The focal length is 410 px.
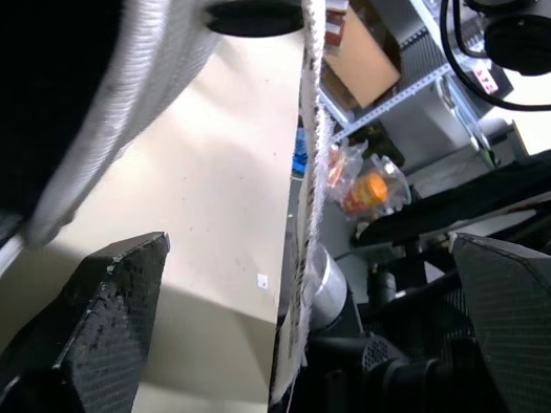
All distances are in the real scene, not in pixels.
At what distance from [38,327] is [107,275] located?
13 mm

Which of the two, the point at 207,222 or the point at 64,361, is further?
the point at 207,222

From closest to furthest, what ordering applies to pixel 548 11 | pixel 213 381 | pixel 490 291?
pixel 490 291 < pixel 213 381 < pixel 548 11

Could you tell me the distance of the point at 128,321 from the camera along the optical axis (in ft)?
0.248

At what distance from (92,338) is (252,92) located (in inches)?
7.43

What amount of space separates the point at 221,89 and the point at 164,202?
0.286ft

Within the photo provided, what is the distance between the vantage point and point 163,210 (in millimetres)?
142

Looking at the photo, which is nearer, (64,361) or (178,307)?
(64,361)

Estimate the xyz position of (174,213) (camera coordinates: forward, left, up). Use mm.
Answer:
(146, 36, -2)

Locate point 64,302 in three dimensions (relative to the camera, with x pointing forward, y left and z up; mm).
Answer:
(64, 33, -15)

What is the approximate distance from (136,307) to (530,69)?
11.47 inches

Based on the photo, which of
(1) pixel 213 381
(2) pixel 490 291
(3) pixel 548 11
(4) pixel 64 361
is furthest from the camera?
(3) pixel 548 11

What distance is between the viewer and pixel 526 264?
72 mm

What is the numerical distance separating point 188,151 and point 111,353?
0.112 meters

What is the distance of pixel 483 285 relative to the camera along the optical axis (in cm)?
8.7

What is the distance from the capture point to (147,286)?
85 mm

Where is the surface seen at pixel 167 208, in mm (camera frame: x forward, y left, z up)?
(144, 38, -1)

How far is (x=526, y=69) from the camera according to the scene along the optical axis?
0.270 metres

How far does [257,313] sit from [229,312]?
0.052 feet

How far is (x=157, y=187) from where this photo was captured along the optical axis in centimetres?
14.6

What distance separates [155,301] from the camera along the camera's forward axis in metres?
0.091

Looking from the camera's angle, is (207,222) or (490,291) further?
(207,222)

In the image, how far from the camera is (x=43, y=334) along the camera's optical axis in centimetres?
5.9
